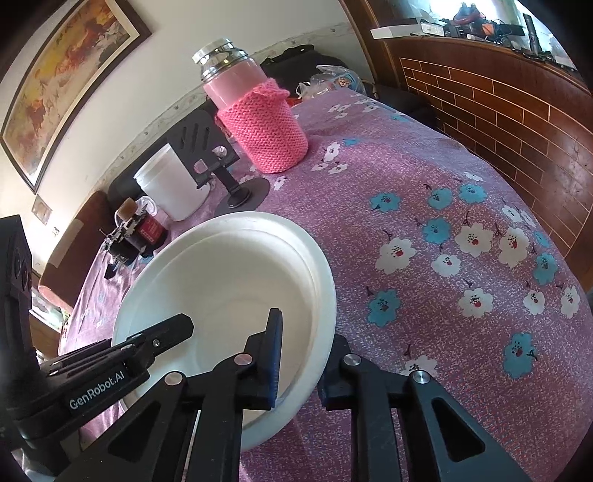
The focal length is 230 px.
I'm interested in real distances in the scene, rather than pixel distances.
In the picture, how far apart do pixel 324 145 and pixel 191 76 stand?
58.06 inches

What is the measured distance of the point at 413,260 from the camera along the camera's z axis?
0.421ft

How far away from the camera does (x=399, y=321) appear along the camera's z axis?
0.117 m

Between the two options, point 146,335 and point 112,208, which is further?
point 112,208

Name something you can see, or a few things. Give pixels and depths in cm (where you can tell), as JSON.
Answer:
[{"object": "brown brick-pattern wall", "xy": [519, 122]}, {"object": "bowls", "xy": [229, 274], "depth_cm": 15.8}]

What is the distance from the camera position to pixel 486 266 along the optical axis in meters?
0.099

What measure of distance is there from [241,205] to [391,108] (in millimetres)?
259

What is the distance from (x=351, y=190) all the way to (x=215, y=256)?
0.409ft

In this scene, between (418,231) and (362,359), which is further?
(418,231)

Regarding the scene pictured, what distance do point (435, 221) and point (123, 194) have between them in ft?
5.847

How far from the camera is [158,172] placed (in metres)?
0.263

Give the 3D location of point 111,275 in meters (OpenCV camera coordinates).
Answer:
(-0.383, 0.042, 0.368)

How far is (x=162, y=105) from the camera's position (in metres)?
1.119

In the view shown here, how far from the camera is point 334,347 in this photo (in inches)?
3.34

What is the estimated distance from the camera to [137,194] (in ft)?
4.228

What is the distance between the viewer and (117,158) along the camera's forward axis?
49.91 inches

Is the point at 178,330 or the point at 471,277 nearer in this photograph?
the point at 471,277

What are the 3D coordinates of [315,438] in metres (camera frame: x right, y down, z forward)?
(0.013, 0.102, 0.096)
